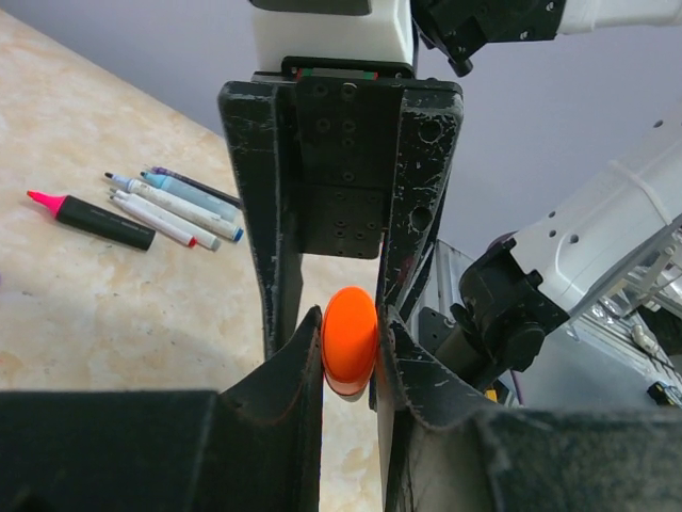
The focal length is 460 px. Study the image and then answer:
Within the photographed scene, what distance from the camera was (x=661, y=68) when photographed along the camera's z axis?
1.901ft

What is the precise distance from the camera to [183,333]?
358mm

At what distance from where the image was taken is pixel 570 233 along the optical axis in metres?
0.365

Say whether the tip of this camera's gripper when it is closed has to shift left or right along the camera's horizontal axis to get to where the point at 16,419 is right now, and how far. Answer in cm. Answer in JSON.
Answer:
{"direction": "left", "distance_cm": 2.8}

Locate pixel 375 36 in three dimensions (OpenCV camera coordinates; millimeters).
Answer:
(12, -77, 162)

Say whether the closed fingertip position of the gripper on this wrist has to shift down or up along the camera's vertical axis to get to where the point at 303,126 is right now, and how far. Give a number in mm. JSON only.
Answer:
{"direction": "up", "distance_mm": 69}

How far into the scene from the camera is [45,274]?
0.334 m

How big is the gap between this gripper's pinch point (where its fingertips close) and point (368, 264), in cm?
43.3

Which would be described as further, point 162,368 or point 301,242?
point 162,368

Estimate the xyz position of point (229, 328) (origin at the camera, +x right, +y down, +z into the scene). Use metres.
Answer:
(-0.092, 0.060, 0.385)

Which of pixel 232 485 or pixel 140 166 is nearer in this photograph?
pixel 232 485

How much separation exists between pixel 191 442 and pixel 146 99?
0.662m

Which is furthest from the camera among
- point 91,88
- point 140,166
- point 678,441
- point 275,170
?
point 91,88

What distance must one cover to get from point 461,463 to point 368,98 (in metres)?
0.145

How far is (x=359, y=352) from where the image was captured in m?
0.121

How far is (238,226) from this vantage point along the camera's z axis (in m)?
0.472

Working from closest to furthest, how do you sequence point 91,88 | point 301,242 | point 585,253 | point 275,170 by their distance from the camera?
1. point 275,170
2. point 301,242
3. point 585,253
4. point 91,88

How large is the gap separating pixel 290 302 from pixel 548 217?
28.3cm

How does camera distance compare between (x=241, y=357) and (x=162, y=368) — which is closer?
(x=162, y=368)

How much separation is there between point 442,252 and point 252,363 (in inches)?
16.80

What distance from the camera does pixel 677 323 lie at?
1.219m

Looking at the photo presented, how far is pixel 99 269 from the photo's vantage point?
1.191ft

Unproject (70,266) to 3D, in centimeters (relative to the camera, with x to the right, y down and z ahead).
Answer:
(-20.3, 0.8, 35.0)

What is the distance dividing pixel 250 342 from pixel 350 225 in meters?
0.203

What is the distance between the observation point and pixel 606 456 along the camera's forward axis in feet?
0.102

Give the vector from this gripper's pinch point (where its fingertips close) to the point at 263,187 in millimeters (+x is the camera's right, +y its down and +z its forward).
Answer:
(-34, -46, 28)
